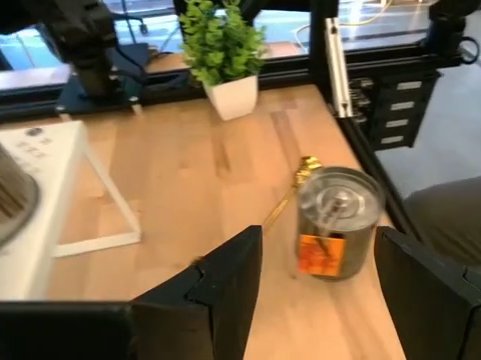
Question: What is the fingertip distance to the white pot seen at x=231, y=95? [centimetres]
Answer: 40.2 centimetres in a straight line.

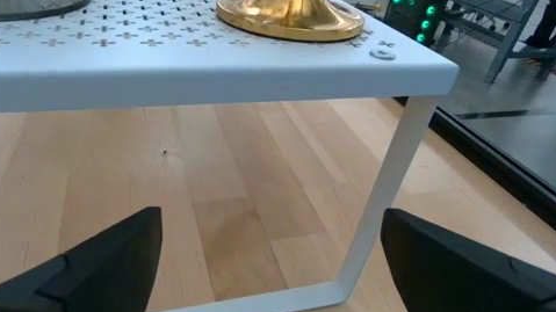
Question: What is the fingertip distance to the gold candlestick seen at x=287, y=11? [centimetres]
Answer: 8.7 centimetres in a straight line.

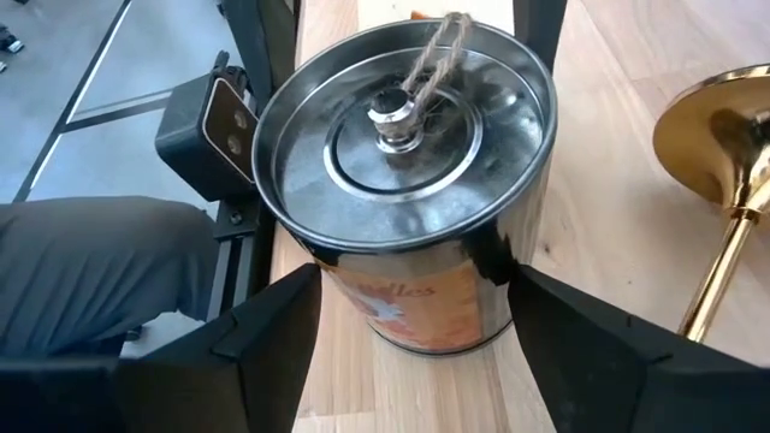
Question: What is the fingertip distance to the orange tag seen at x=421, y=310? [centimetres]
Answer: 0.8 centimetres in a straight line.

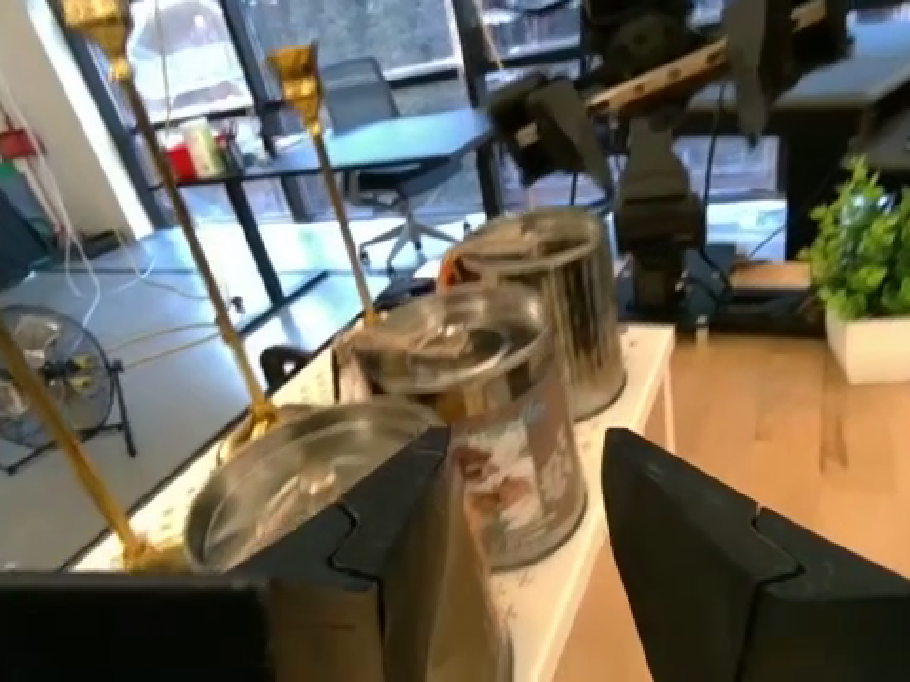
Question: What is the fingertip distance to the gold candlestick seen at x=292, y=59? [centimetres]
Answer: 29.2 centimetres in a straight line.

